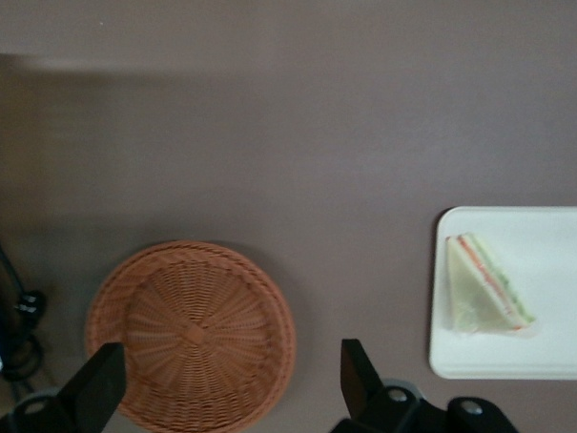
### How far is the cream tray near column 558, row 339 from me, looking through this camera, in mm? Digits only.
568

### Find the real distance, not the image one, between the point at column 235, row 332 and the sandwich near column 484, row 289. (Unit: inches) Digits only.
15.0

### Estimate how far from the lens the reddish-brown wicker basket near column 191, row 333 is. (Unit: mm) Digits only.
556

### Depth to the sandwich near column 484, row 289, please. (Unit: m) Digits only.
0.559

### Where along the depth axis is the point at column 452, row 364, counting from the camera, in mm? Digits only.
572

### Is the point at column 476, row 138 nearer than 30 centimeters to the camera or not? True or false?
False

